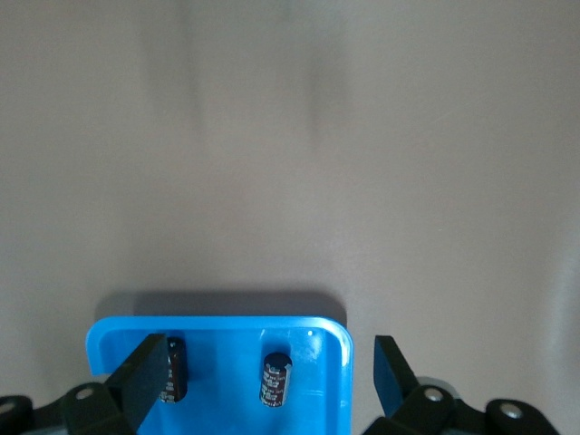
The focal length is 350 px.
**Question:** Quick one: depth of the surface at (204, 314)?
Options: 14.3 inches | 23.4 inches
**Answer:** 14.3 inches

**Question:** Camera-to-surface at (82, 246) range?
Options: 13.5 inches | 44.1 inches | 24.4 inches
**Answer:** 13.5 inches

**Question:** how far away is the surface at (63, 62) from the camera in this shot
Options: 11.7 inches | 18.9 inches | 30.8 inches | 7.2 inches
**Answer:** 11.7 inches

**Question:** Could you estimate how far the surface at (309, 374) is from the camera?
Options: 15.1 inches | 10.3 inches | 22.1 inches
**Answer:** 15.1 inches

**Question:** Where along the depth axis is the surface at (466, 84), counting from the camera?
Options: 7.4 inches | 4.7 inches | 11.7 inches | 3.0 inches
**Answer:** 11.7 inches

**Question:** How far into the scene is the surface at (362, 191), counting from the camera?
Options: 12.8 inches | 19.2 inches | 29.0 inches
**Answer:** 12.8 inches

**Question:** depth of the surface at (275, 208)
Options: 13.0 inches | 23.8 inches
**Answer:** 13.0 inches

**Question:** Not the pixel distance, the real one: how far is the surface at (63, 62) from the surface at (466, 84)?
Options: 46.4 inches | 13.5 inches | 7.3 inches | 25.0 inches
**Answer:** 13.5 inches

